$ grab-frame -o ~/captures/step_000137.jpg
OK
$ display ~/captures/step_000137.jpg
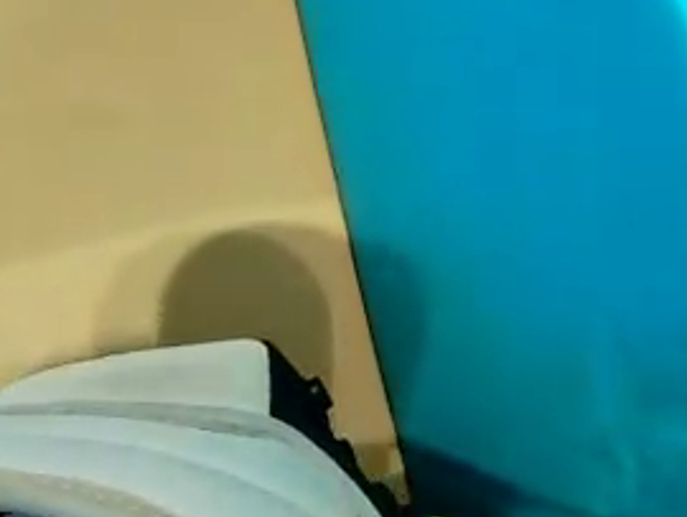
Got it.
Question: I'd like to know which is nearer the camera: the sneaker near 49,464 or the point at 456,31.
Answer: the sneaker near 49,464

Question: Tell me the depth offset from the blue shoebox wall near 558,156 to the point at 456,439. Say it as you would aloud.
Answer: five centimetres

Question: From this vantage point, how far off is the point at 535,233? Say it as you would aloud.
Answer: nine centimetres

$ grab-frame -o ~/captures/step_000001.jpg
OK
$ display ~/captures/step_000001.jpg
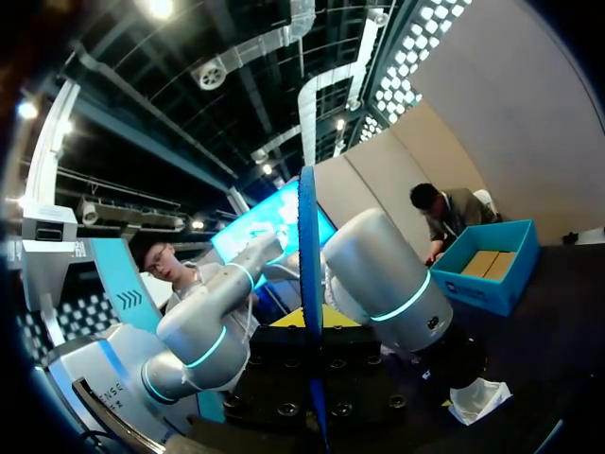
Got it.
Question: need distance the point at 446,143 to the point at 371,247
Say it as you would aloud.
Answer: two hundred twenty-two centimetres

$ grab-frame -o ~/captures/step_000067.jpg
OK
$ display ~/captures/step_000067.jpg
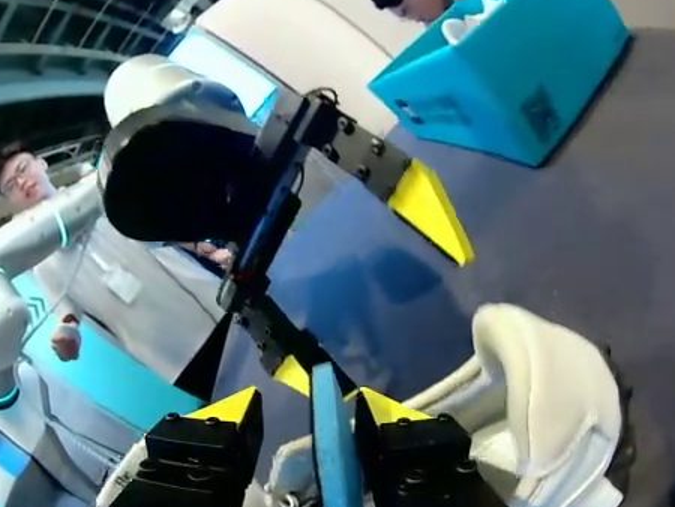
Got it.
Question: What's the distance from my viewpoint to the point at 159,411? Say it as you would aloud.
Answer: two hundred one centimetres

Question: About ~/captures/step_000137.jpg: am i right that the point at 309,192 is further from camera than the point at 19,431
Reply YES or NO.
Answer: YES

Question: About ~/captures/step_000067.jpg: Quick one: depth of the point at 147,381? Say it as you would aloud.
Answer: two hundred eleven centimetres

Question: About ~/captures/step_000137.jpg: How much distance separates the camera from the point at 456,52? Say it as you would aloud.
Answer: ten centimetres

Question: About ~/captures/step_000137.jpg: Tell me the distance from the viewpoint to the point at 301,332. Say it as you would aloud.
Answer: seventeen centimetres

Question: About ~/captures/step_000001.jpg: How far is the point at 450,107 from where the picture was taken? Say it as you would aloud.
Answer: one hundred two centimetres

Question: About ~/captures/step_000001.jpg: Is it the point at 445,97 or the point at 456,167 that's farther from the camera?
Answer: the point at 456,167

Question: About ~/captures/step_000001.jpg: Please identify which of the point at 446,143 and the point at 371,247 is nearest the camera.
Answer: the point at 371,247

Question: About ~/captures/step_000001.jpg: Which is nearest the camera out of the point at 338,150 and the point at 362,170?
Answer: the point at 362,170

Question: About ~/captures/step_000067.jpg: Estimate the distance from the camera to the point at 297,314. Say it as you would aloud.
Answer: fifty-one centimetres

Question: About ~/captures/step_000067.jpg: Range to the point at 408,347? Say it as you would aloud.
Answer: twenty-seven centimetres

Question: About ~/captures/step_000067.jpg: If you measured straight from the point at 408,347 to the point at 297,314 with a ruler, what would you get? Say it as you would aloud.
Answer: twenty-seven centimetres

